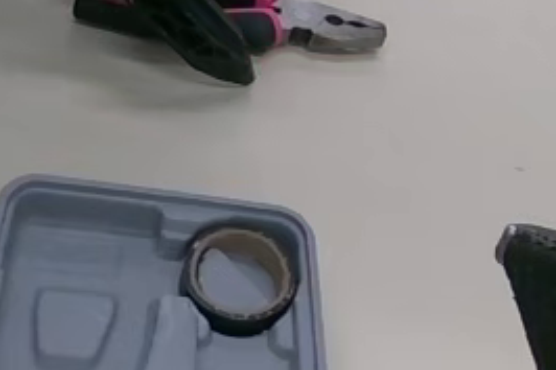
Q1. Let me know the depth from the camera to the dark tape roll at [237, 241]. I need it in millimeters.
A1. 306 mm.

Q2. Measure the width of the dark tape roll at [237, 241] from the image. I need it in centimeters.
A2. 4.3 cm.

